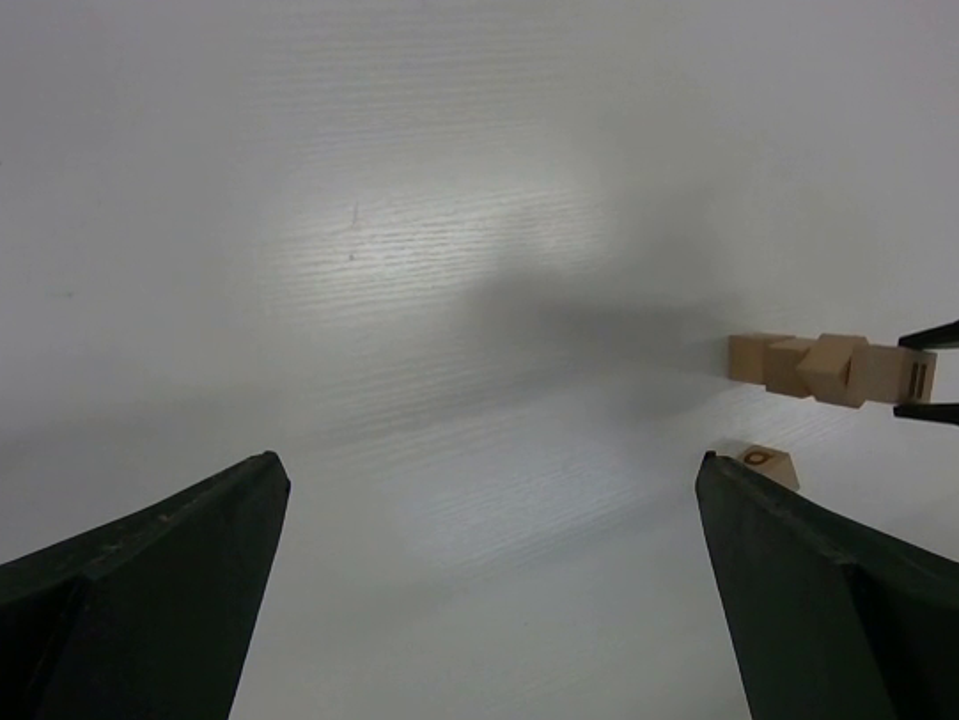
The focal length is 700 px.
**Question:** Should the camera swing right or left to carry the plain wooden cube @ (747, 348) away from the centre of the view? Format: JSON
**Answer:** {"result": "left"}

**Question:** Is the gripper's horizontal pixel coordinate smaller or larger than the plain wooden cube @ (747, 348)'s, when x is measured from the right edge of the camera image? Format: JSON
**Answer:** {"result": "larger"}

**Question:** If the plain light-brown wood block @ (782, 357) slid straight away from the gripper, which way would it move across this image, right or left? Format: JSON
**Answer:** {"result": "right"}

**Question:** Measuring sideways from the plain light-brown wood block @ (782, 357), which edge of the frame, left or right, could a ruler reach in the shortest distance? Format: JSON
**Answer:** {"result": "right"}

